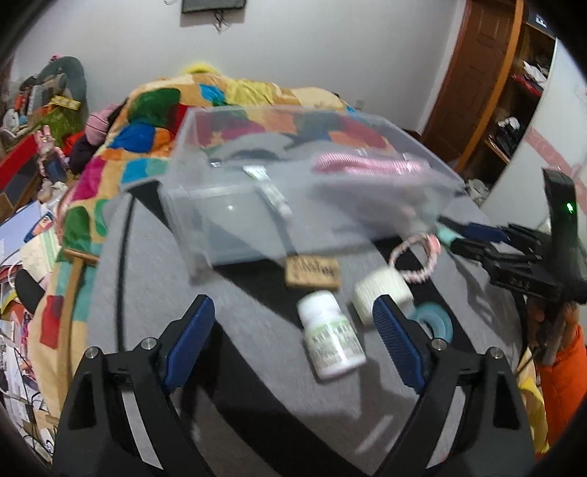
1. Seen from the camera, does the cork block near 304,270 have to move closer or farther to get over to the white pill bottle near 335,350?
Closer.
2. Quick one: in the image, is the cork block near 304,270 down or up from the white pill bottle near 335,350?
Up.
